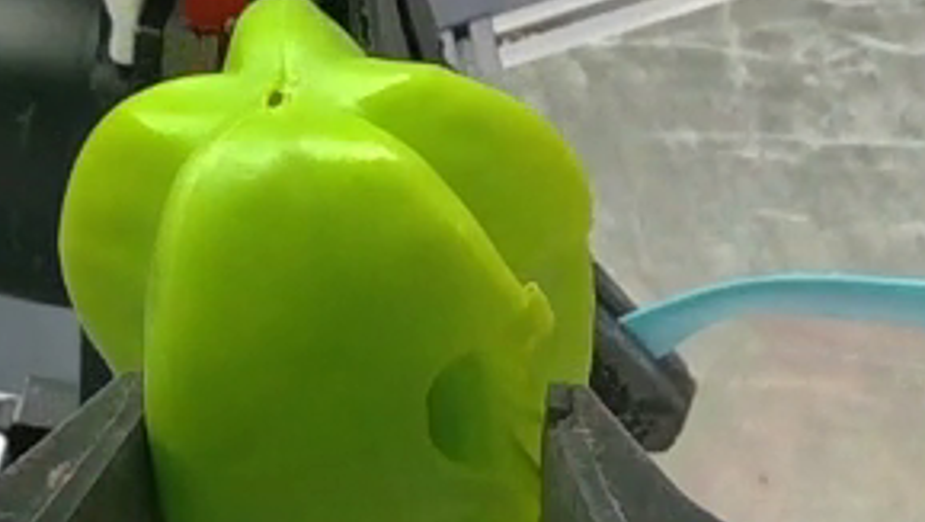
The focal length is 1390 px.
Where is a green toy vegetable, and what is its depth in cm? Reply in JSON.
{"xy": [321, 203], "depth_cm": 11.6}
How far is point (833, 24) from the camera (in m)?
0.558
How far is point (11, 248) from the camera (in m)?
0.199
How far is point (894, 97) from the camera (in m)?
0.531
